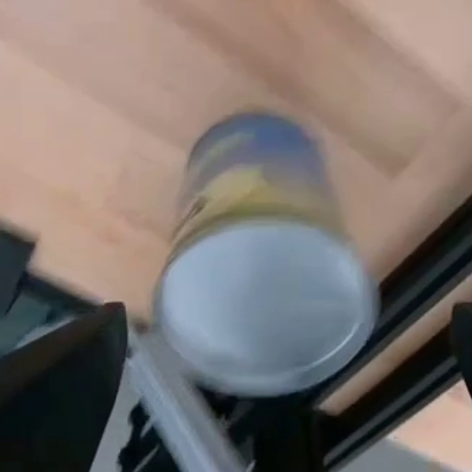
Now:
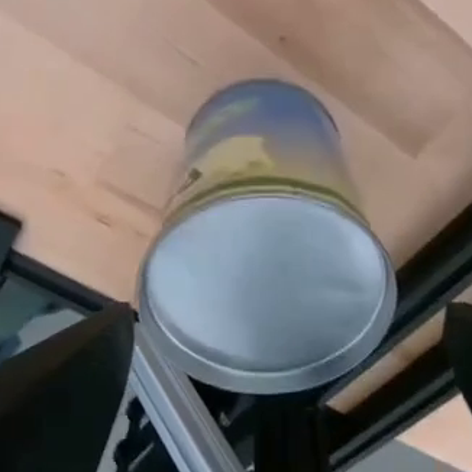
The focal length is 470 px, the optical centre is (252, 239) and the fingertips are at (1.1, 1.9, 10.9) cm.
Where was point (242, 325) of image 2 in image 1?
[242, 334]
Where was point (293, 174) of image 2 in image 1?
[287, 201]
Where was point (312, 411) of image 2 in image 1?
[306, 414]
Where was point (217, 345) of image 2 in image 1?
[221, 353]
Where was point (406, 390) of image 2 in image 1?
[391, 393]
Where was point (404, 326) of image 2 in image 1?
[390, 332]
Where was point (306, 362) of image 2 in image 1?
[298, 362]
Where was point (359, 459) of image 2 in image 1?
[351, 459]
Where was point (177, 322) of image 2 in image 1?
[187, 333]
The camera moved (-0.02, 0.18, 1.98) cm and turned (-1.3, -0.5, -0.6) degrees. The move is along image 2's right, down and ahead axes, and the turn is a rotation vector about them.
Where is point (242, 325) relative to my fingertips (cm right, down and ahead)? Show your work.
In image 1: (242, 334)
Lens distortion: small
With the camera's turn undone = (242, 334) rotated by (1.3, 0.5, 0.6) degrees = (245, 323)
Disparity in x = 245 − 242 = 3 px, too small to triangulate
Depth by eye ≈ 11.7 cm
Right of the camera = (x − centre x) × depth / focal length = (242 − 252) × 11.7 / 470 = -0.2 cm
Down from the camera = (y − centre y) × depth / focal length = (325 − 239) × 11.7 / 470 = 2.1 cm
Offset = (right, down, depth) − fingertips = (-0.2, 2.1, 11.7) − (1.1, 1.9, 10.9) = (-1.3, 0.2, 0.8) cm
Is that point where the fingertips would close? maybe
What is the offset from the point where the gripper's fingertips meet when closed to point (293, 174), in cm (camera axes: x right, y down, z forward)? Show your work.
In image 1: (287, 201)
Lens distortion: small
With the camera's turn undone = (287, 201) rotated by (1.3, 0.5, 0.6) degrees = (292, 191)
Disparity in y = 191 − 174 = 17 px
Pixels from centre = 191 − 239 = -48 px
Depth = (focal length × move down − pixels from centre × move ahead) / disparity = (470 × 0.18 − (-48) × 1.98) / 17 = (84.6 − (-95.04)) / 17 = 179.64 / 17 = 10.6 cm
Right of the camera = (x − centre x) × depth / focal length = (293 − 252) × 10.6 / 470 = 0.9 cm
Down from the camera = (y − centre y) × depth / focal length = (174 − 239) × 10.6 / 470 = -1.5 cm
Offset = (right, down, depth) − fingertips = (0.9, -1.5, 10.6) − (1.1, 1.9, 10.9) = (-0.2, -3.4, -0.3) cm
Is that point where the fingertips would close? no
